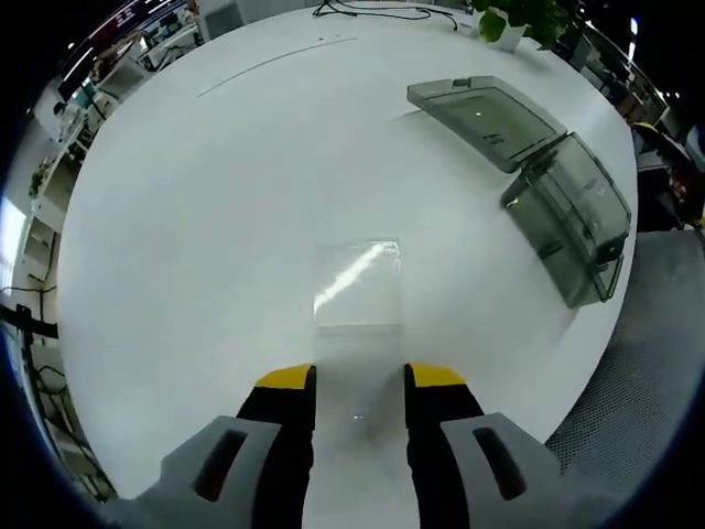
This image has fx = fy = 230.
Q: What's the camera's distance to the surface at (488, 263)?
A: 14.2 centimeters.
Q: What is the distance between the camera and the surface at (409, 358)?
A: 12.5 centimeters.
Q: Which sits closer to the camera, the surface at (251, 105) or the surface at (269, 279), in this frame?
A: The surface at (269, 279).
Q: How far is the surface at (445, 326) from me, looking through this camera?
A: 13.0 centimeters.
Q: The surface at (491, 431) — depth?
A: 5.1 centimeters.
